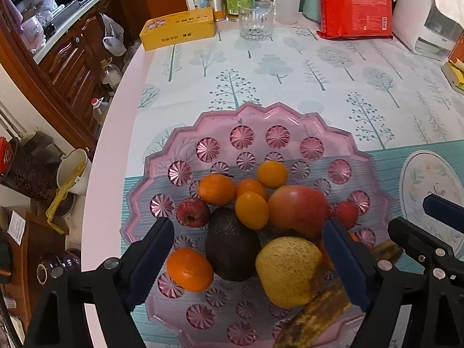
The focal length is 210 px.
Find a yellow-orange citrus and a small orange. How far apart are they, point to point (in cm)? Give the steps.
Yellow-orange citrus: pixel (252, 210), depth ~ 19.5 cm
Small orange: pixel (189, 270), depth ~ 16.4 cm
Gap in the image plane ~ 7.4 cm
Depth gap = 19.5 - 16.4 = 3.1 cm
Distance = sqrt(gap in the image plane**2 + depth gap**2) = sqrt(7.4**2 + 3.1**2) = 8.0 cm
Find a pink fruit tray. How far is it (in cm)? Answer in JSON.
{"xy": [274, 115], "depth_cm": 24.4}
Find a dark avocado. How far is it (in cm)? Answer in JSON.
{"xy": [233, 248], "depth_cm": 18.6}
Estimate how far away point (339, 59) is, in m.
0.402
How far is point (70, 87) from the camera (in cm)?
88.5
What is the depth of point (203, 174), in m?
0.248
